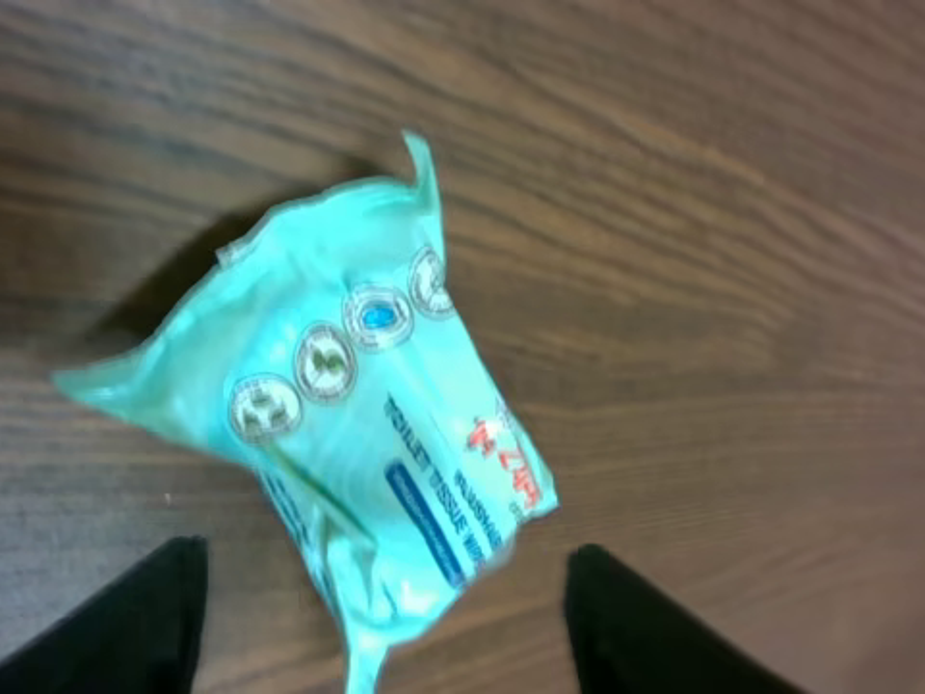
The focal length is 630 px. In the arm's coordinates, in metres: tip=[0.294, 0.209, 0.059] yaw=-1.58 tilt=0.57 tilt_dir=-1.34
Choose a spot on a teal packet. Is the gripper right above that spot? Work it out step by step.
Teal packet: at (305, 373)
Spot straight below the gripper: (312, 495)
Offset right in the picture ≈ 0.002 m
Offset up in the picture ≈ 0.021 m
Picture right, in the arm's axes = (cos(yaw), sin(yaw)) = (cos(-1.58), sin(-1.58)) = (-0.009, -1.000)
Picture up, in the arm's axes = (-sin(yaw), cos(yaw)) = (1.000, -0.009)
Move = offset right · picture right + offset up · picture up = 0.002 · (-0.009, -1.000) + 0.021 · (1.000, -0.009) = (0.021, -0.002) m
Goal = tip + move = (0.294, 0.209) + (0.021, -0.002) = (0.315, 0.207) m
Distance to move = √(0.021² + (-0.002)²) = 0.021 m
Lined up (within 0.02 m)? 0.021 ≥ 0.02, so no
